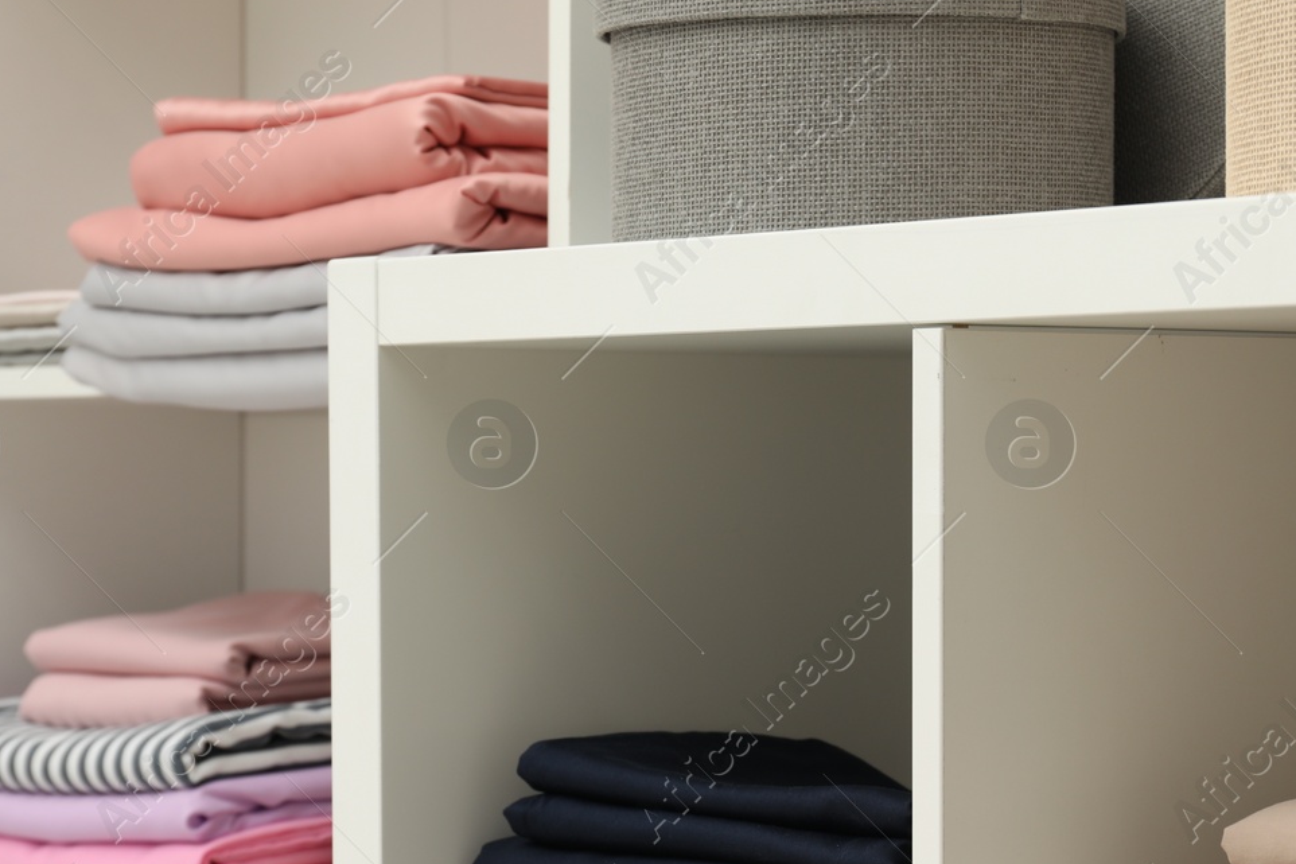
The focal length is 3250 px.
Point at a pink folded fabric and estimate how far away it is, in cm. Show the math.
Pixel: (330, 226)
Edges: (76, 244), (545, 210)
Size in the image = √((545 - 76)² + (244 - 210)²) = 470 px
Actual size ≈ 29.7 cm
Distance = focal length · actual size / size in the image = 3250 · 29.7 / 470 = 205.4 cm
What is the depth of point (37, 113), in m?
2.380
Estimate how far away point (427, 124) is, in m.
1.989
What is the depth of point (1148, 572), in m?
1.457
